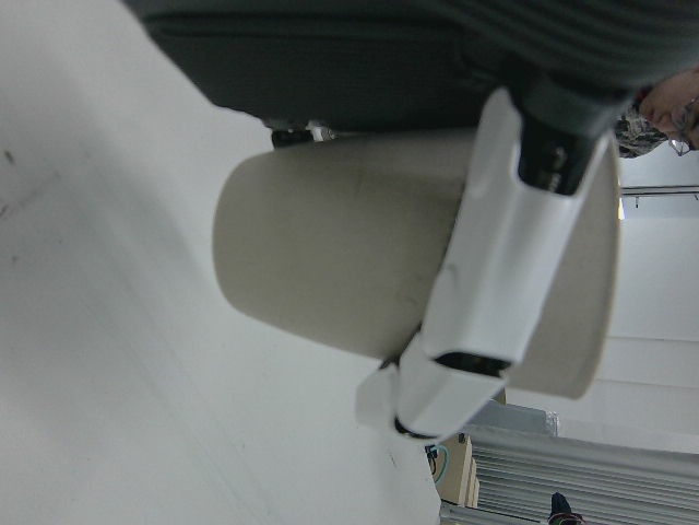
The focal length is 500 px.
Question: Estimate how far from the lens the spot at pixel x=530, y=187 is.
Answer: 7.3 centimetres

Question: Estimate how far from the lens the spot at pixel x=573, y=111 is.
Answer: 6.7 centimetres

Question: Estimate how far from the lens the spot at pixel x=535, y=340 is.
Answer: 10.2 centimetres

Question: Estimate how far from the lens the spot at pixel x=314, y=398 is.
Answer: 55.4 centimetres

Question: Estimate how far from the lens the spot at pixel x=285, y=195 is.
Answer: 12.4 centimetres

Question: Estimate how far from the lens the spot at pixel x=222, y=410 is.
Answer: 40.7 centimetres

